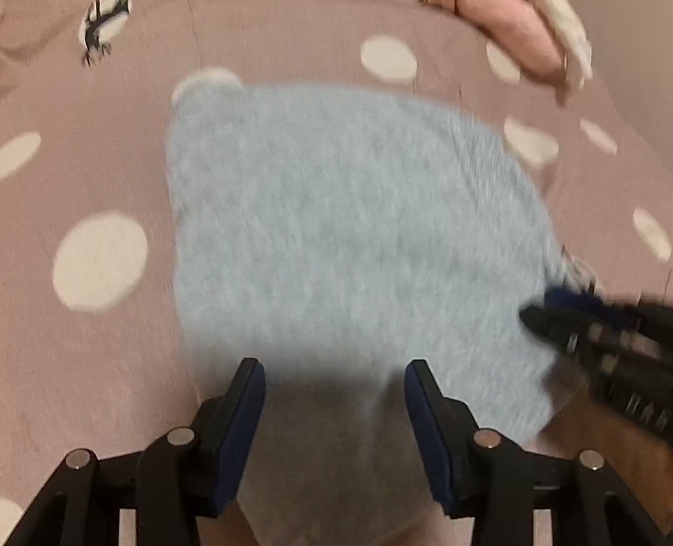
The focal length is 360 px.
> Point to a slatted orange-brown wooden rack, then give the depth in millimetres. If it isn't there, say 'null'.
null
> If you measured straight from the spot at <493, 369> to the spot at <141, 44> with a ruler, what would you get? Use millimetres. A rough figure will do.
407 mm.
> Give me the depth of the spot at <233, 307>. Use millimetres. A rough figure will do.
138 mm.
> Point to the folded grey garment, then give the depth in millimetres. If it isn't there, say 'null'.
<339, 222>, 161 mm
